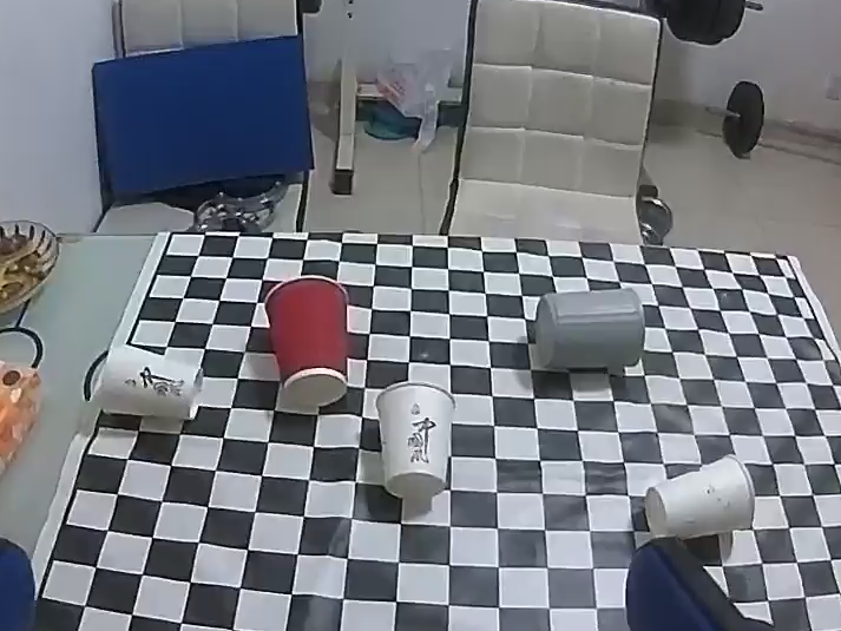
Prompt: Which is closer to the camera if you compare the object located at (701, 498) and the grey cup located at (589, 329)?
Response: The object located at (701, 498).

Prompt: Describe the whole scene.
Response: Several cups, in red, grey and white, lie on a table covered with a black and white checkered cloth. Behind the table are pale padded chairs, one with a flat blue panel resting on it. Some weights are visible in the background on the right.

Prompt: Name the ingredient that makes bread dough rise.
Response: Yeast

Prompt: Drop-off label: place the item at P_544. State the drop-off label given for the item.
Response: P_544

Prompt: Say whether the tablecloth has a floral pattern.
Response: No, it has a black and white checkered pattern.

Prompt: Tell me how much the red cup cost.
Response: Can't tell from the photo.

